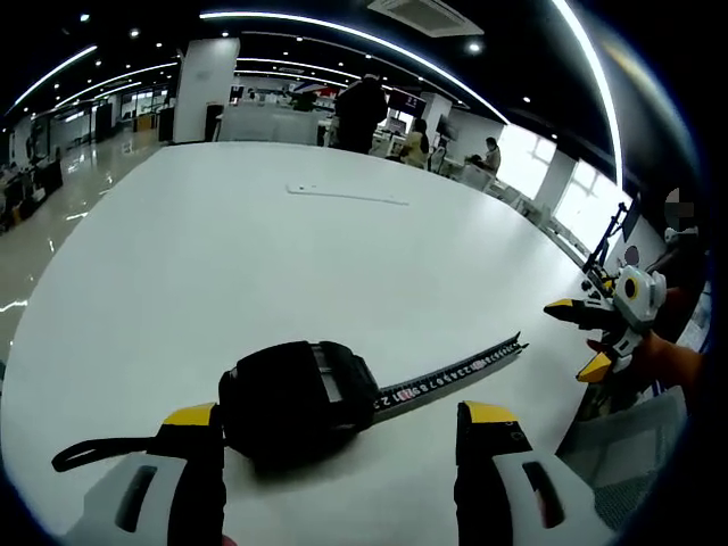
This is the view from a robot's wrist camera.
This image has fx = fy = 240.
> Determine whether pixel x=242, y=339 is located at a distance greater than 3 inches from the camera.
Yes.
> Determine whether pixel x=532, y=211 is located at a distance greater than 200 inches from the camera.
No.
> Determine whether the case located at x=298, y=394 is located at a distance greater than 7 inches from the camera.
No.
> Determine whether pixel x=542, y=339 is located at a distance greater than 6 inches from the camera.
Yes.
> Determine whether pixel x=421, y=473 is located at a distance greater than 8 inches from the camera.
No.
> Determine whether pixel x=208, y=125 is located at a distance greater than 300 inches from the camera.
No.
